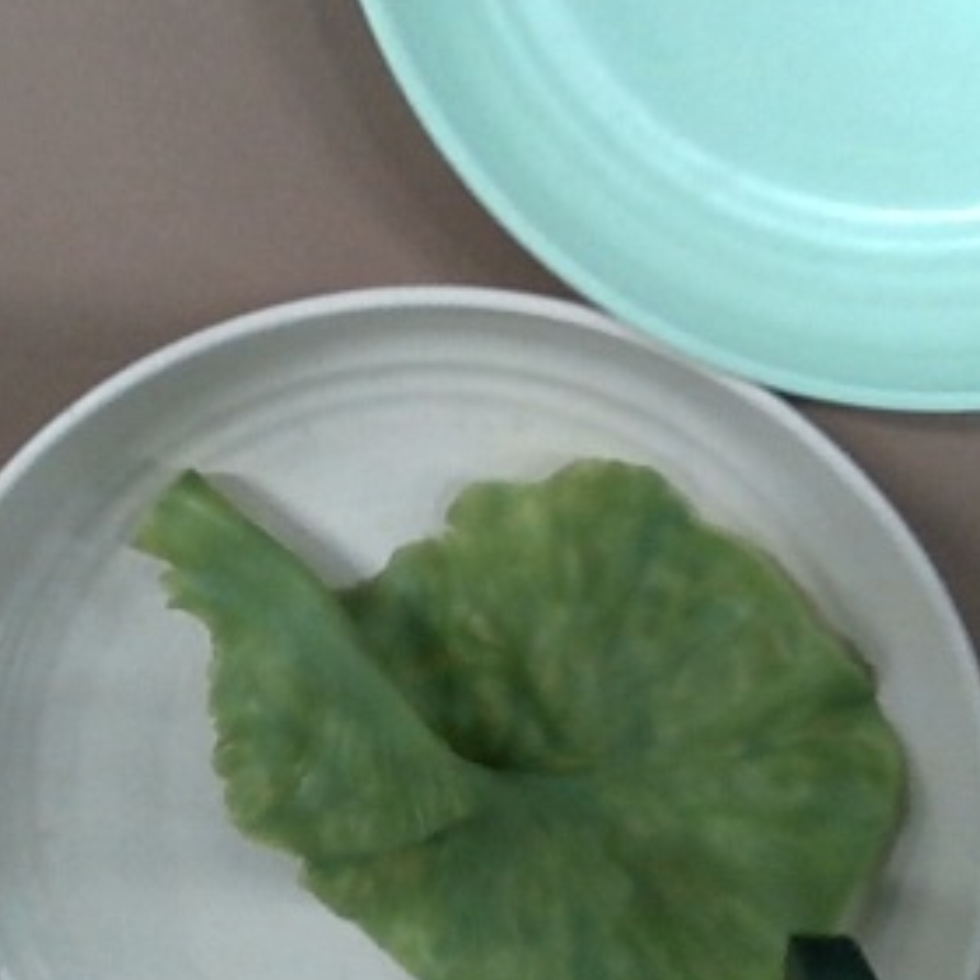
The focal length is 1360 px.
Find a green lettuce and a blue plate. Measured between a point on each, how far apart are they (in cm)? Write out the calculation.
Green lettuce: at (575, 750), depth ~ 23.8 cm
Blue plate: at (939, 15), depth ~ 21.4 cm
Difference across the image ~ 13.3 cm
Depth difference = 23.8 - 21.4 = 2.4 cm
Straight-line distance = sqrt(difference across the image**2 + depth difference**2) = sqrt(13.3**2 + 2.4**2) = 13.5 cm
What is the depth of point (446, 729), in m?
0.236
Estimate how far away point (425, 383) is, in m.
0.230
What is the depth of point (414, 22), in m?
0.200
